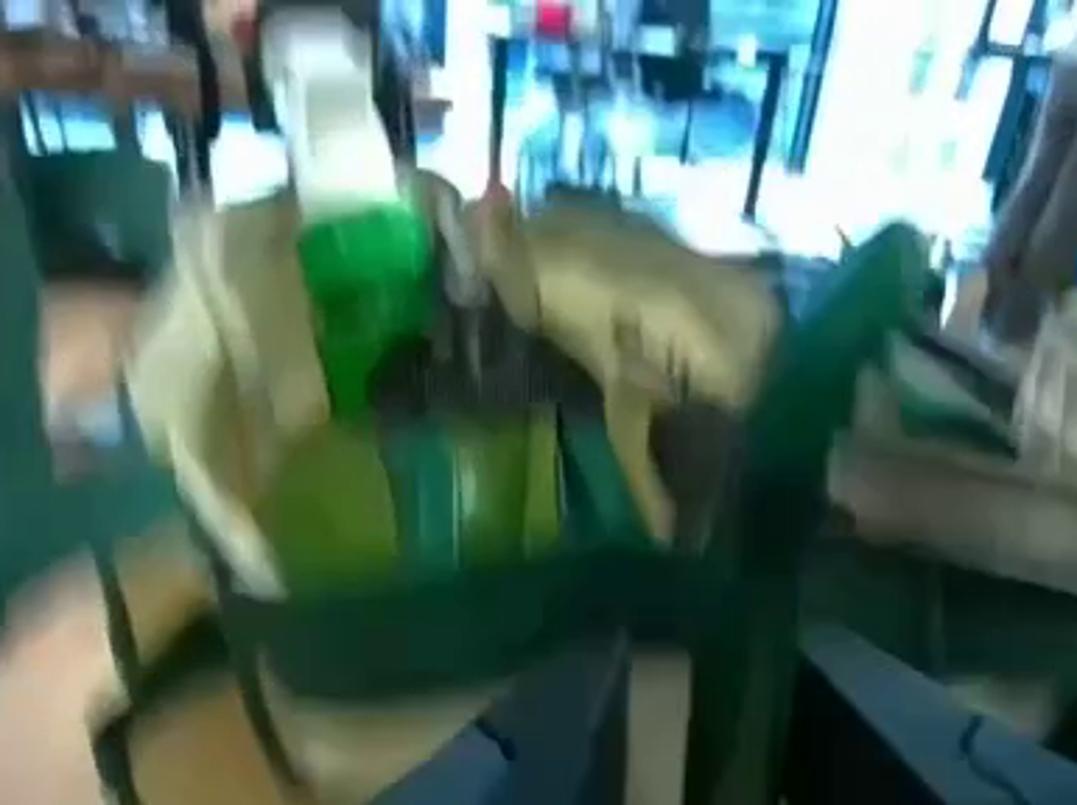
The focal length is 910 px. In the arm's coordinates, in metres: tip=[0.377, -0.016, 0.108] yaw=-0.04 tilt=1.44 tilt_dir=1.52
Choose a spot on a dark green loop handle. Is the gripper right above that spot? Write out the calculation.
Dark green loop handle: at (751, 605)
Going straight down, the gripper lands at: (713, 655)
Offset right in the image: about 0.002 m
Offset up in the image: about -0.009 m (measured in the arm's xy plane; from this camera angle, the point appears above the landing spot)
Image right, in the arm's axes = (cos(yaw), sin(yaw)) = (cos(-0.04), sin(-0.04)) = (0.999, -0.040)
Image up, in the arm's axes = (-sin(yaw), cos(yaw)) = (0.040, 0.999)
Move = offset right * image right + offset up * image up = 0.002 * (0.999, -0.040) + (-0.009) * (0.040, 0.999) = (0.002, -0.009) m
Goal = tip + move = (0.377, -0.016) + (0.002, -0.009) = (0.379, -0.025) m
Length of the move = sqrt(0.002^2 + (-0.009)^2) = 0.009 m
Lined up (within 0.02 m)? 0.009 < 0.02, so yes
